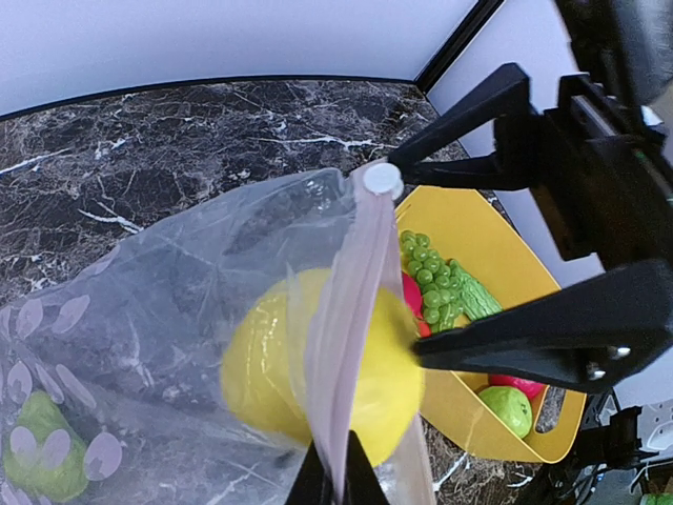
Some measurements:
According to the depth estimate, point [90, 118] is 0.36 m from the camera.
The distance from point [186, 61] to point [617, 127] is 0.51 m.
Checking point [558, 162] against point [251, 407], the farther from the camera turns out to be point [558, 162].
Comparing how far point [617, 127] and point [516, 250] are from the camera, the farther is point [516, 250].
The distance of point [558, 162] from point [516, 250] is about 0.29 m.
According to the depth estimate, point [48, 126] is 0.33 m from the camera.
